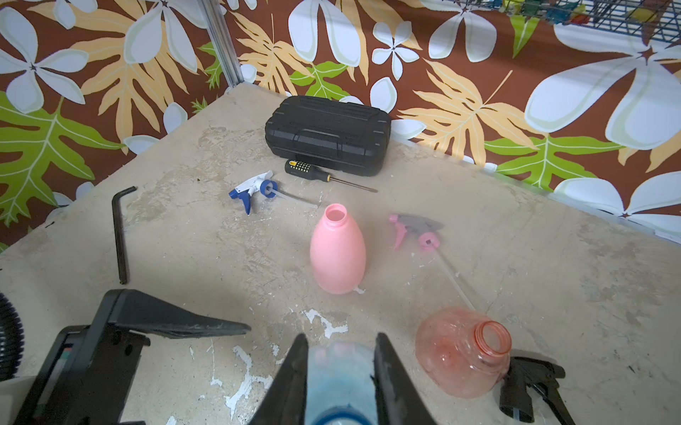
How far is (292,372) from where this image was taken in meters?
0.071

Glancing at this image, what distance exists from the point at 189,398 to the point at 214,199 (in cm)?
30.2

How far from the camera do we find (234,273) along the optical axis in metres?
0.387

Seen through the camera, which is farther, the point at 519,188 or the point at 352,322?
the point at 519,188

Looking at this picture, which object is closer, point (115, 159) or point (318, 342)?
point (318, 342)

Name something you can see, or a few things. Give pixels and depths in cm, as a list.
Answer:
- orange-red bottle (460, 353): 23.3 cm
- screwdriver (313, 172): 47.3 cm
- black nozzle (531, 383): 28.7 cm
- grey-and-pink nozzle (416, 228): 40.4 cm

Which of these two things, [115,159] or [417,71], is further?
[115,159]

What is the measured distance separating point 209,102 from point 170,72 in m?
0.124

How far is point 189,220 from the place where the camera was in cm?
44.5

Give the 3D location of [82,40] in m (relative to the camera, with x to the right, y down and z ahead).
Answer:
(-0.480, -0.300, 0.447)

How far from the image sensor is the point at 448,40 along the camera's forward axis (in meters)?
0.405

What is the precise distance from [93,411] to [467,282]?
41.1 centimetres

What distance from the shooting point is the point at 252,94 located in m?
0.668

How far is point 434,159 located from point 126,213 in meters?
0.626

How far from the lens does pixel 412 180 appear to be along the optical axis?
0.482 metres

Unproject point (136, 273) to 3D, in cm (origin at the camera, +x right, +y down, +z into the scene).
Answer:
(-33.3, 9.5, 39.1)

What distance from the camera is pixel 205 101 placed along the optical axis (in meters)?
0.699

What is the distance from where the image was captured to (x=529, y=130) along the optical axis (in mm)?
432
